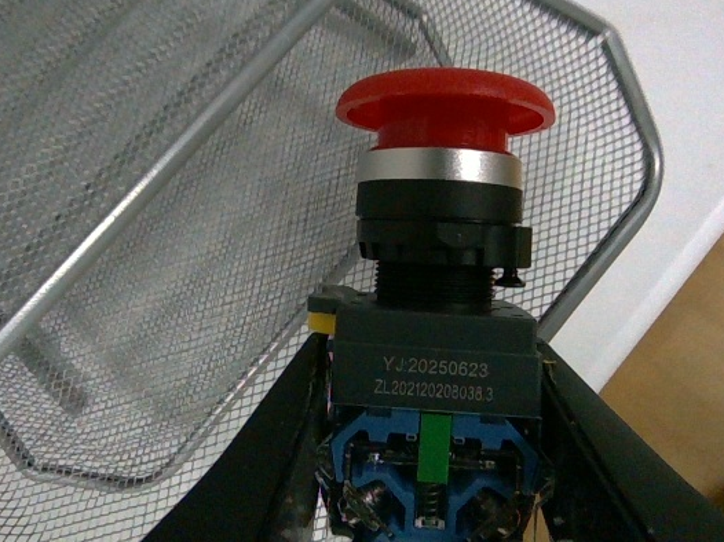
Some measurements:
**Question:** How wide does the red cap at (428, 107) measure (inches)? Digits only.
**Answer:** 0.5

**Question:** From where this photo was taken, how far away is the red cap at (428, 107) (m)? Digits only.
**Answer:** 0.085

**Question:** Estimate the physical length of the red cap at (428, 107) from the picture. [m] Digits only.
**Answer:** 0.035

